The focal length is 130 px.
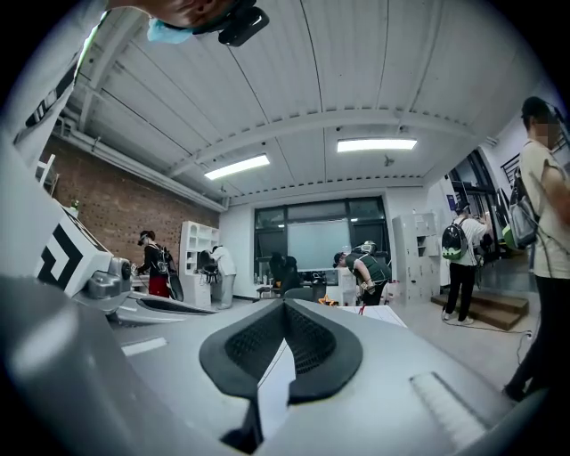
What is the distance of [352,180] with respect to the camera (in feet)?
9.797

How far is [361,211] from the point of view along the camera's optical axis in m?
3.214

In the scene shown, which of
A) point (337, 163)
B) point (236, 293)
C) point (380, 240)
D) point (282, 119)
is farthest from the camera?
point (236, 293)

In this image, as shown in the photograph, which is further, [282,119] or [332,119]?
[282,119]

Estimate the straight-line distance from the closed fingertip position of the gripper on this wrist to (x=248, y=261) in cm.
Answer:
353.3

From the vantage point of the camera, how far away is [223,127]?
1556 millimetres

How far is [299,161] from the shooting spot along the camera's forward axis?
241.7 centimetres

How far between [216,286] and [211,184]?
99.93 inches

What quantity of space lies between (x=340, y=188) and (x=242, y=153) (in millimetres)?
2311

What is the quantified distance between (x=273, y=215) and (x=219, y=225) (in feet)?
5.596

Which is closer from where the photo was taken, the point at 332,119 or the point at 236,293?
the point at 332,119

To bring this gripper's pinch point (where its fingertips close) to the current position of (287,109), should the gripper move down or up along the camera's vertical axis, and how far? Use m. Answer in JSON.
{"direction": "up", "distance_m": 1.610}

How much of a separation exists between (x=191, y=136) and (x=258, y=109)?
3.737 feet

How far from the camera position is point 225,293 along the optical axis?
100.00 inches

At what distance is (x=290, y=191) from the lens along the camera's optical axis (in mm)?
3383

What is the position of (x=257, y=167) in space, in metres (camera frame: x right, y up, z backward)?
(-0.549, 1.304, -2.565)

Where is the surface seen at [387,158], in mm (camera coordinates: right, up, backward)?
(1678, 1202, -1715)

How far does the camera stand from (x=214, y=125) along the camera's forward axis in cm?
148.4

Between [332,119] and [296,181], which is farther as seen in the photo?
[296,181]

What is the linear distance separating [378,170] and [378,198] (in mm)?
851

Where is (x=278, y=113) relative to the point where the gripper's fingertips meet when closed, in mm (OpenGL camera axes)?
(-77, 1597, -1316)

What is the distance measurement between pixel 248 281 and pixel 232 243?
1.143m

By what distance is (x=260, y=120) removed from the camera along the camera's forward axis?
1515mm

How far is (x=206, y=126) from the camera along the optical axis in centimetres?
146.7

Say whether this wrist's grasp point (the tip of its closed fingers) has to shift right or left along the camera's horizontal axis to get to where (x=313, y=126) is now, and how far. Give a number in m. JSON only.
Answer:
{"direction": "right", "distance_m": 0.376}

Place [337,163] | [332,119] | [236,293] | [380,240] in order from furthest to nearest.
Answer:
1. [236,293]
2. [380,240]
3. [337,163]
4. [332,119]

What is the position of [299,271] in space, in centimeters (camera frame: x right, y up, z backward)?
(38.8, -102.7, -341.2)
